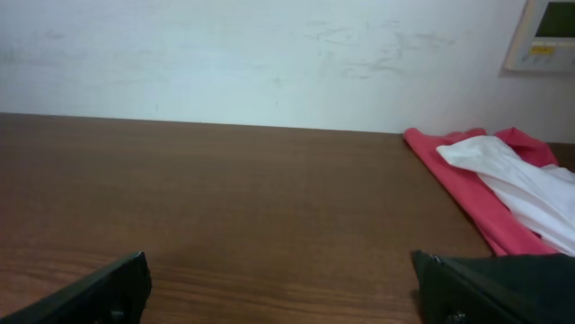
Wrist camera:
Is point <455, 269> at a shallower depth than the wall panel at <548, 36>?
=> Yes.
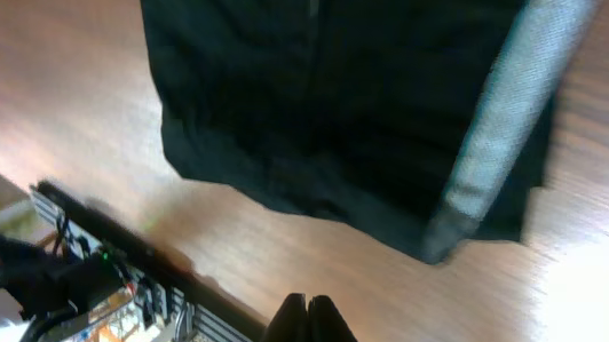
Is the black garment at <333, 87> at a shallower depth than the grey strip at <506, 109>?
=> No.
